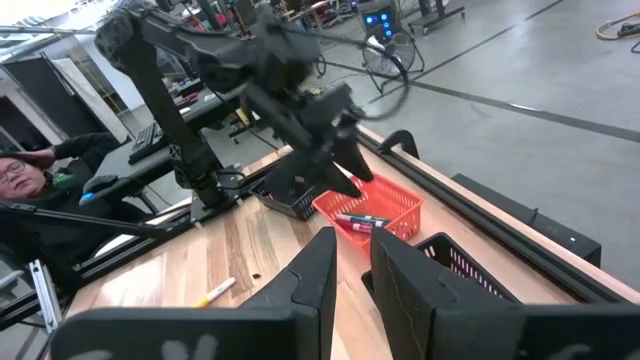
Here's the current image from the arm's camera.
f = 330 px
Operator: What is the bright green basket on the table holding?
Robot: No basket is bright green; the one holding markers is red-orange.
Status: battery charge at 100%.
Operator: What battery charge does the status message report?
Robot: 100%
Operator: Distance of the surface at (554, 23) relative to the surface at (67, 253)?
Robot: Around 4.08 m.
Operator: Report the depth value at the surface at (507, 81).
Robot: Roughly 2.57 m from the viewpoint.
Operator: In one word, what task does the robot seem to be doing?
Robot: Sorting
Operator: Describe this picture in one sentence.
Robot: A black robot arm reaches over a wooden table with plastic baskets and markers on it, while a person sits off to the left in a workshop-like room.
